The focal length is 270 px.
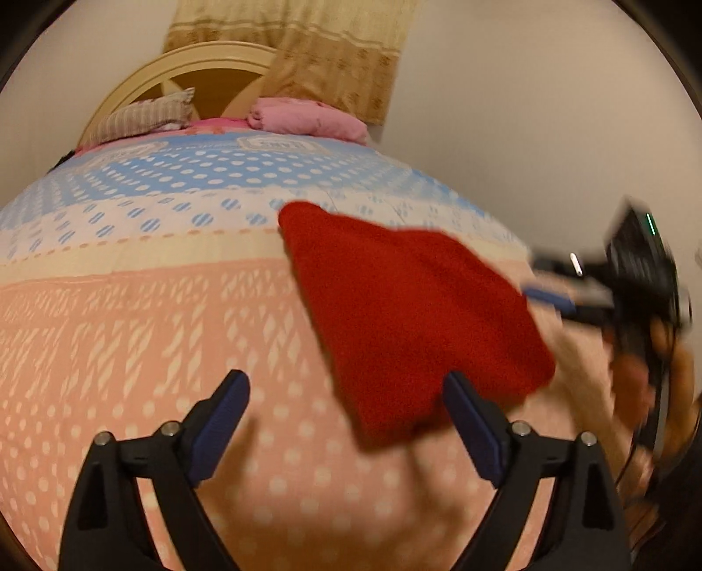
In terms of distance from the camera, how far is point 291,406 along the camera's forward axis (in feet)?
0.507

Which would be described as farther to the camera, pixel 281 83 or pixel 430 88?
pixel 430 88

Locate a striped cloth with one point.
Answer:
(145, 117)

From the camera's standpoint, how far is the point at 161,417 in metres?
0.124

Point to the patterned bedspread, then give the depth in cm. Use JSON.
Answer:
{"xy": [132, 316], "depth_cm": 17.0}

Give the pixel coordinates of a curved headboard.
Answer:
(145, 79)

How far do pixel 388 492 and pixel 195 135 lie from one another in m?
1.180

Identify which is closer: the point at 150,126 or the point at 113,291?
the point at 113,291

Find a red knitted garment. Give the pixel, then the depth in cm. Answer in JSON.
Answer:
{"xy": [413, 316], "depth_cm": 16.6}

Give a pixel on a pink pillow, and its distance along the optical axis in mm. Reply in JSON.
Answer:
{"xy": [307, 117], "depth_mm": 1015}

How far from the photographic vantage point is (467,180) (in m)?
1.512

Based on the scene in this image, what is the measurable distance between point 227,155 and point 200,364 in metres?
0.612

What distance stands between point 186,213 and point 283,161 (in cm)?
37.3

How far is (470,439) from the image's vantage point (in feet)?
0.264

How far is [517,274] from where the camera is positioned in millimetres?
395

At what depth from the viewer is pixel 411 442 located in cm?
14.8

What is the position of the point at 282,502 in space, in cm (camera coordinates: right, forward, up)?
(-3.1, 10.6, -10.4)

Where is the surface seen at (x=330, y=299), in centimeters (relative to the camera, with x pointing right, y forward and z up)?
(-0.9, 19.3, 0.0)

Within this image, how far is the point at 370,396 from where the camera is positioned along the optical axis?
0.452 feet

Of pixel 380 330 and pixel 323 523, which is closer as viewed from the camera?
pixel 323 523

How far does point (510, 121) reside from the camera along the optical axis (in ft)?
3.536

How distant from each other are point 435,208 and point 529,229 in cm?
107.7
